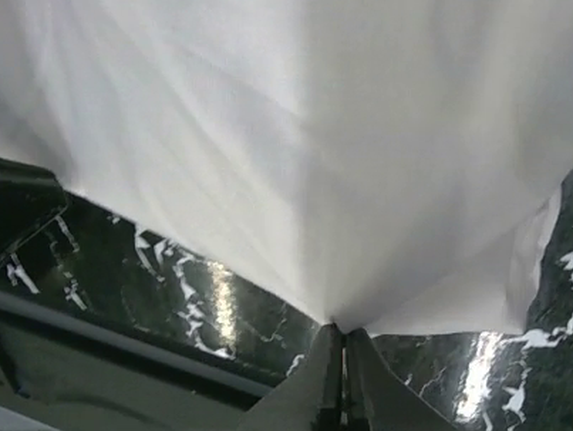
Can you measure pixel (9, 7) to pixel (151, 233) in mm?
=> roughly 104 mm
Camera distance of pixel (464, 276) in mm?
=> roughly 178 mm
Who's closer to the camera, pixel (440, 317) or pixel (556, 34)?
=> pixel (556, 34)
